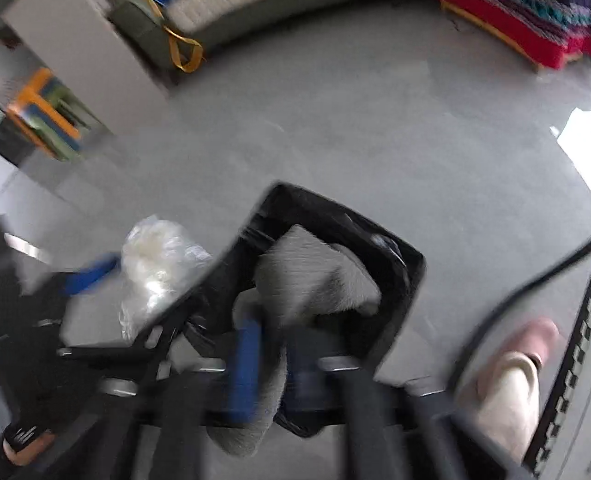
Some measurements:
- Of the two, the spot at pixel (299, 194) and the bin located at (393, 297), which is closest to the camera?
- the bin located at (393, 297)
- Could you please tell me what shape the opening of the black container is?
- It is roughly rectangular with rounded corners.
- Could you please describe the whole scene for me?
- A black bin with a black liner stands on a smooth grey floor, with a grey cloth draped in it and over its edge and a crumpled clear plastic bag beside it. Dark gripper parts with blue pieces are blurred in the foreground, and someone's foot in a pink shoe is at the right near a black cable. Patterned red fabric and part of a grey piece of furniture can be seen at the top.
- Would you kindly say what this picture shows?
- It shows a view from above of a grey cloth hanging in and over a black lined bin on a grey floor, with robot gripper parts in the foreground.
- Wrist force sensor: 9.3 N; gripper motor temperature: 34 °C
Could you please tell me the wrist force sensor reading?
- The wrist force sensor reads 9.3 N.
